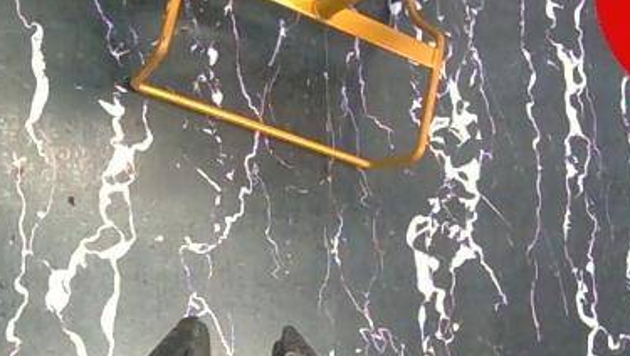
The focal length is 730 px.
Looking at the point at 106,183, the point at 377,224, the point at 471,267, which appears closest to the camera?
the point at 106,183

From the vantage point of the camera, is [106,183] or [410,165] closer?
[106,183]

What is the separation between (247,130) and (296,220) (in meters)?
0.058

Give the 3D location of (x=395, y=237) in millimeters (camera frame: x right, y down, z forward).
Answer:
(47, 37, 442)

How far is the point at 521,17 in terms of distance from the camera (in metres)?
0.504

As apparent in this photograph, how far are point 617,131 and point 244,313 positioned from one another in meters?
0.312

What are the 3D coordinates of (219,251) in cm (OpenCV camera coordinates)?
(-5.2, 3.9, 38.6)

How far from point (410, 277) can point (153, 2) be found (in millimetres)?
217

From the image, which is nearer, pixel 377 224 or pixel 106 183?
pixel 106 183

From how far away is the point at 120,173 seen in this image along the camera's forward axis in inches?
14.28

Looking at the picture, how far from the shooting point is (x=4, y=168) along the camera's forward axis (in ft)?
1.101

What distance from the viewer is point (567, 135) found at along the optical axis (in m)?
0.516

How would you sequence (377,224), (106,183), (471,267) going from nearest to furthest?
1. (106,183)
2. (377,224)
3. (471,267)

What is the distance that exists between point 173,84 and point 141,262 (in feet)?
0.310

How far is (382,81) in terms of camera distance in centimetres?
44.5

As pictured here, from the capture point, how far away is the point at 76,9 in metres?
0.359

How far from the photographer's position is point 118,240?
1.180ft

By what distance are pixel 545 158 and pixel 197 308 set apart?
263 millimetres

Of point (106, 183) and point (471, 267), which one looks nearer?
point (106, 183)

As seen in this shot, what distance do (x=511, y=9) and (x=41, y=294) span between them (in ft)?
1.141

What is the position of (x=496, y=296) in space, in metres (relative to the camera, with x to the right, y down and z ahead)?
(0.116, 0.077, 0.477)

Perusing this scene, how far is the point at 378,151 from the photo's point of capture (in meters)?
0.440

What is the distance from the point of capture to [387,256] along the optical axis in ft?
1.436
